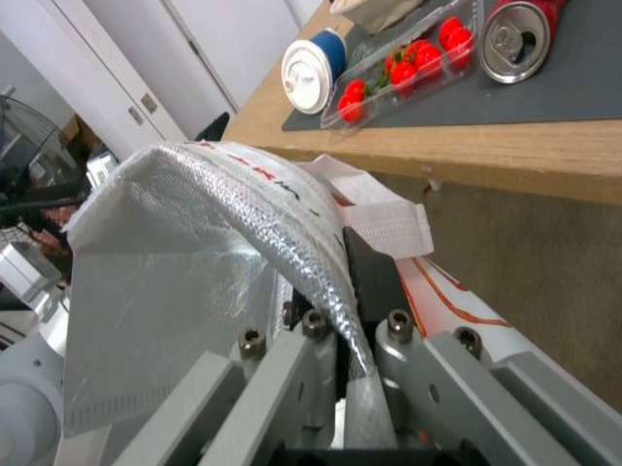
**So how far away from us is the spot at (462, 246) in this picture? In meters, please.**
That's 1.092m.

**depth check: the spot at (200, 36) beyond the spot at (113, 254)?**
yes

**Could you estimate how much farther the spot at (289, 212) is from the camera than the spot at (269, 413)? In meters, please.**
0.048m behind.

